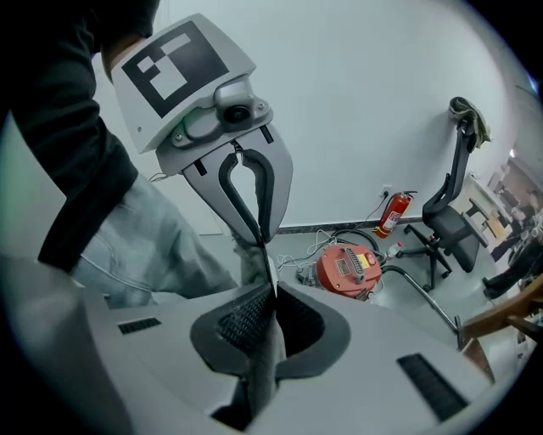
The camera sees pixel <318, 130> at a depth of 0.580 m.
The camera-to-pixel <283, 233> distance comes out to 1.127 m.
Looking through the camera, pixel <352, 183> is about 0.779 m away.
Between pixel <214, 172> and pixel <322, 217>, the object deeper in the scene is pixel <322, 217>.
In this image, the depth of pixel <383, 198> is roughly 0.826 m.
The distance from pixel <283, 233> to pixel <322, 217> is 0.362 m.
